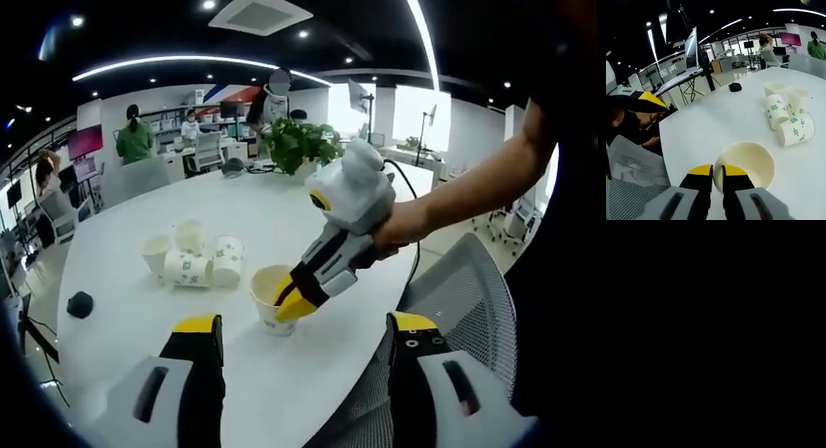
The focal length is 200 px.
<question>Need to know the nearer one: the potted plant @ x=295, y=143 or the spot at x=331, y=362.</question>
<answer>the spot at x=331, y=362</answer>
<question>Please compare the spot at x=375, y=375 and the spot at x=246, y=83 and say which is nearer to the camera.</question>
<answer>the spot at x=375, y=375</answer>
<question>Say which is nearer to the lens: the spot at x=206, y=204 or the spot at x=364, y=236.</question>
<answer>the spot at x=364, y=236</answer>
